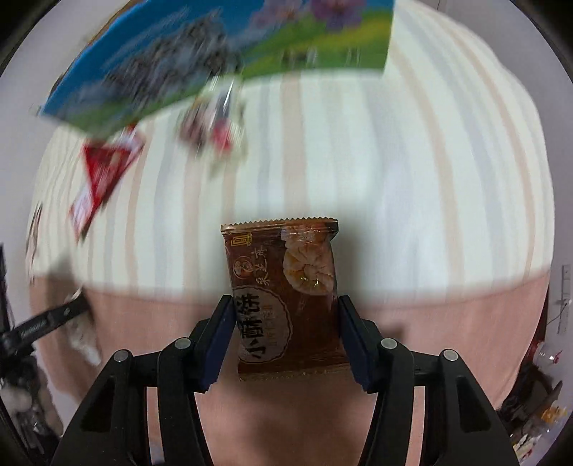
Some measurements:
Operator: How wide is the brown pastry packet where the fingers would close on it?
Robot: 2.1 inches
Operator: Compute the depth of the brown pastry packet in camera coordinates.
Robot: 4.3 inches
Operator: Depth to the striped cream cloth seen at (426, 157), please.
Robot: 4.6 inches
